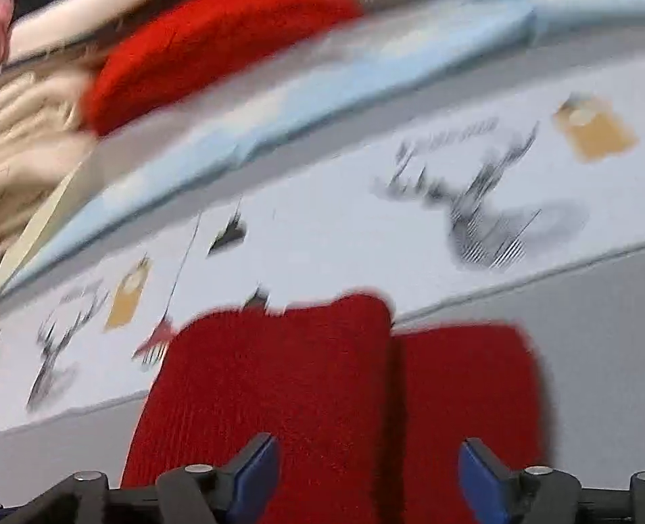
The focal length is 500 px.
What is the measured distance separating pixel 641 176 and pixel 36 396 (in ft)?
2.529

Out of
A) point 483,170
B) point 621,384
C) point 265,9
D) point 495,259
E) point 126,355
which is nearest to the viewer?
point 621,384

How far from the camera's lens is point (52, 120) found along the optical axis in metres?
1.003

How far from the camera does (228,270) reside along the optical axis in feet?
1.905

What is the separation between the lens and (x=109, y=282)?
0.733m

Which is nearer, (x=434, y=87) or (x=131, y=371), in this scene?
(x=131, y=371)

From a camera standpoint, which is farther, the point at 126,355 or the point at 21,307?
the point at 21,307

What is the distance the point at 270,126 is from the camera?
80.3cm

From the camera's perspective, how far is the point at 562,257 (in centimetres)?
36.3

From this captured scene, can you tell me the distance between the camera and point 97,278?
0.768 meters

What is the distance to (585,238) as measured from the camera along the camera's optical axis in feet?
1.196

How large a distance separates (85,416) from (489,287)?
1.505 ft

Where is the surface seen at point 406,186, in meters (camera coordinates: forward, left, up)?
(0.529, -0.087, 0.081)

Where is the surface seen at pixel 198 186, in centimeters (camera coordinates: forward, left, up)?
(80.9, 20.2, 12.5)

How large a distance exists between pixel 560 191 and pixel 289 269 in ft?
0.907

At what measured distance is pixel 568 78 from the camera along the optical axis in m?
0.542

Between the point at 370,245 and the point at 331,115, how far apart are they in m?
0.337

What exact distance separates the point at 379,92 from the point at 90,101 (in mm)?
655

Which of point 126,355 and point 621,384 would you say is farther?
point 126,355

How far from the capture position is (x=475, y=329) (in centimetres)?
34.1

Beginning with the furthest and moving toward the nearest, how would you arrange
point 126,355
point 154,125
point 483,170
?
point 154,125, point 126,355, point 483,170

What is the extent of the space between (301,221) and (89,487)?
0.505m

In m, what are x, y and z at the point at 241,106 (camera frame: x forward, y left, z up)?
(0.913, 0.154, 0.291)
